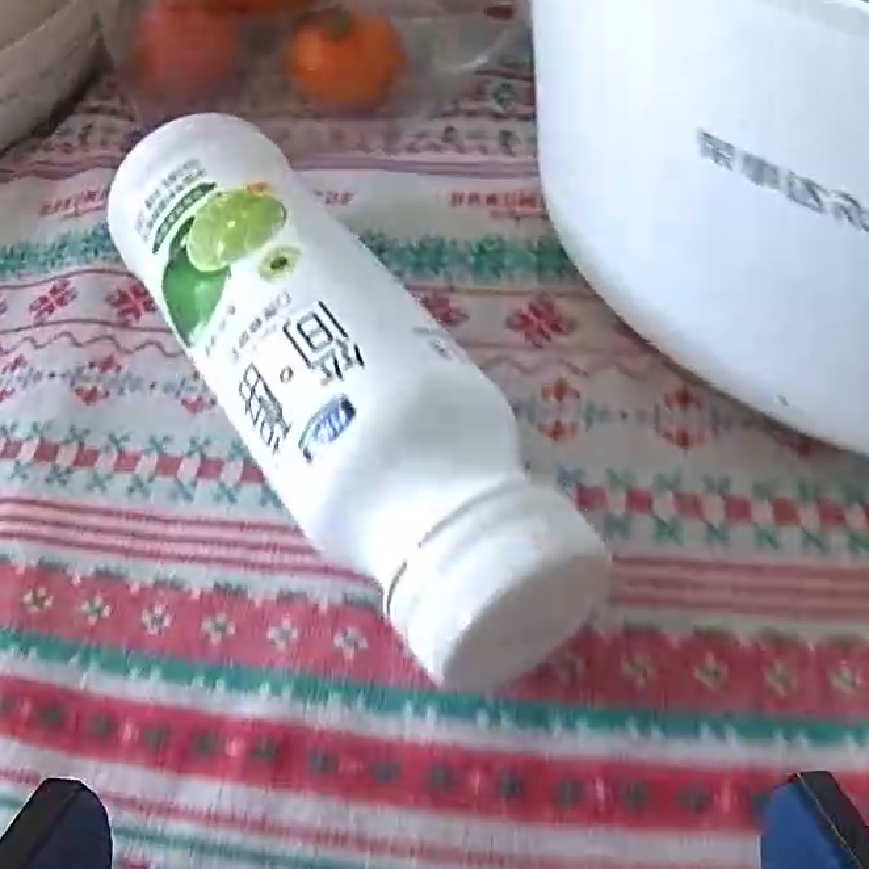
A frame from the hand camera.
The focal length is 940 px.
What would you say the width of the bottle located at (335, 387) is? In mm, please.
Approximately 45 millimeters.
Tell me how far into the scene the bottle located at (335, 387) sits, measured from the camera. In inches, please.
Depth: 6.8 inches.
